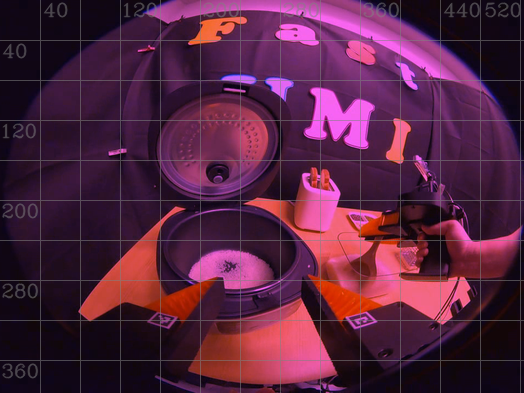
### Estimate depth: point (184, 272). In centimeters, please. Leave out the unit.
24.8

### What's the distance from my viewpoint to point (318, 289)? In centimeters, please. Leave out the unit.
10.7

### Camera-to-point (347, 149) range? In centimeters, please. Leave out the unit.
76.0

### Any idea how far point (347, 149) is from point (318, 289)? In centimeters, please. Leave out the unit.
82.9

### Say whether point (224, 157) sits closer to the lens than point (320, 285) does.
no

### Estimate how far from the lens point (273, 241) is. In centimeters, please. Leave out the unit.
32.3

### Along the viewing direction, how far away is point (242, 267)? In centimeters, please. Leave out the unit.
32.0

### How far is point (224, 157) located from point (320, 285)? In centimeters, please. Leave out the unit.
26.6

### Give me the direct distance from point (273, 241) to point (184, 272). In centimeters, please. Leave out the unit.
17.7

